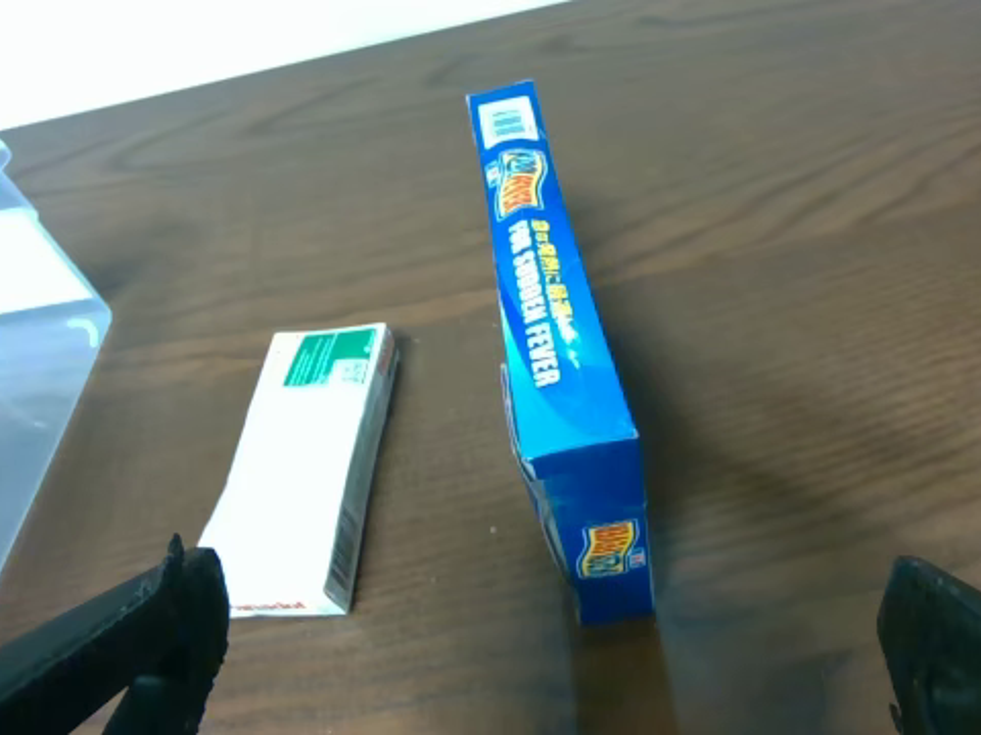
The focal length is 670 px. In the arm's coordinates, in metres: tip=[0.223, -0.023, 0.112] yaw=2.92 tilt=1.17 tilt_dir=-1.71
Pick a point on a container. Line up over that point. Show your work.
Container: at (7, 315)
Where the gripper would land: below the picture
Offset right in the picture ≈ -0.255 m
Offset up in the picture ≈ 0.169 m
Picture right, in the arm's axes = (cos(yaw), sin(yaw)) = (cos(2.92), sin(2.92)) = (-0.976, 0.220)
Picture up, in the arm's axes = (-sin(yaw), cos(yaw)) = (-0.220, -0.976)
Move = offset right · picture right + offset up · picture up = -0.255 · (-0.976, 0.220) + 0.169 · (-0.220, -0.976) = (0.212, -0.221) m
Goal = tip + move = (0.223, -0.023) + (0.212, -0.221) = (0.435, -0.244) m
Length of the move = √(0.212² + (-0.221)²) = 0.306 m
Lined up before moving (within 0.02 m)? 0.306 ≥ 0.02, so no
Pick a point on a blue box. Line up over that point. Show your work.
Blue box: at (565, 401)
Where the gripper would land: below the picture
Offset right in the picture ≈ -0.001 m
Offset up in the picture ≈ 0.056 m
Picture right, in the arm's axes = (cos(yaw), sin(yaw)) = (cos(2.92), sin(2.92)) = (-0.976, 0.220)
Picture up, in the arm's axes = (-sin(yaw), cos(yaw)) = (-0.220, -0.976)
Move = offset right · picture right + offset up · picture up = -0.001 · (-0.976, 0.220) + 0.056 · (-0.220, -0.976) = (-0.011, -0.055) m
Goal = tip + move = (0.223, -0.023) + (-0.011, -0.055) = (0.212, -0.078) m
Length of the move = √((-0.011)² + (-0.055)²) = 0.056 m
Lined up before moving (within 0.02 m)? 0.056 ≥ 0.02, so no
